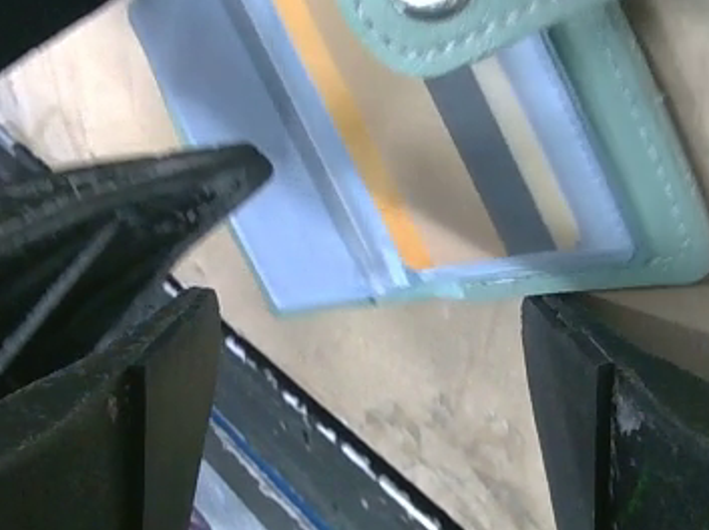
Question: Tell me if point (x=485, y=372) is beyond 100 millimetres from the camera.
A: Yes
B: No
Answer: A

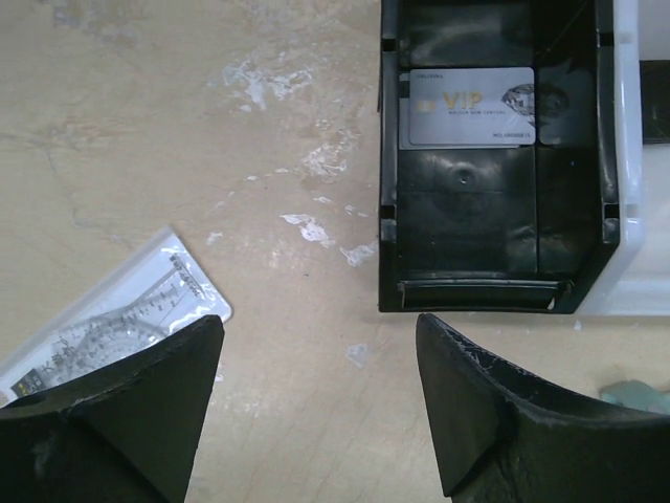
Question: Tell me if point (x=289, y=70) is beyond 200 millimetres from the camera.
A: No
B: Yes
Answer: B

